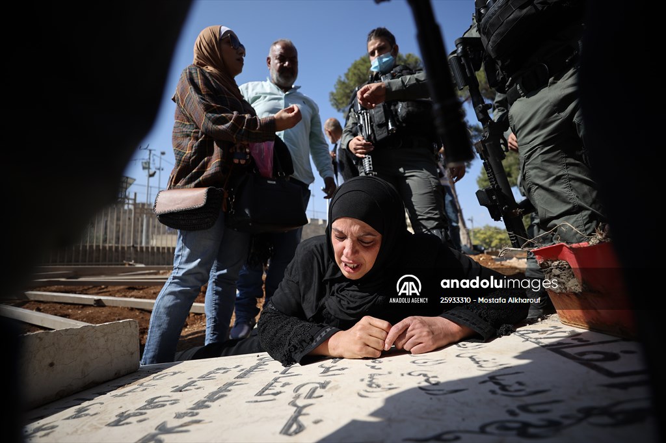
Under 1 m from the camera, the marble gravestone? Reply YES or NO.
YES.
Under 1.3 m from the camera, the spot at pixel (661,156)? Reply YES or NO.
YES.
Under 5 m from the camera, the man in white shirt? Reply YES or NO.
YES.
